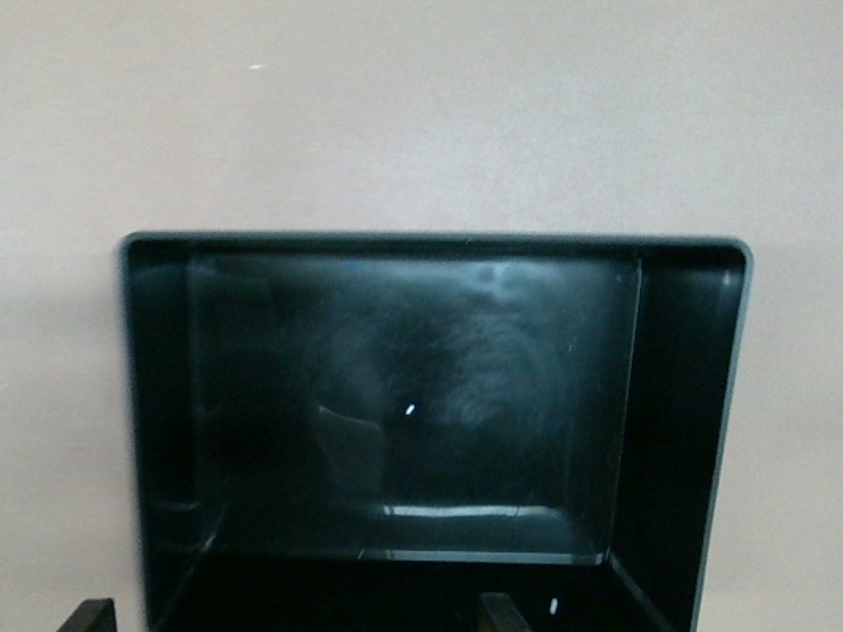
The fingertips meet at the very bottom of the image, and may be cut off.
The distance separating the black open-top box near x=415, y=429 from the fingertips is 28 cm.
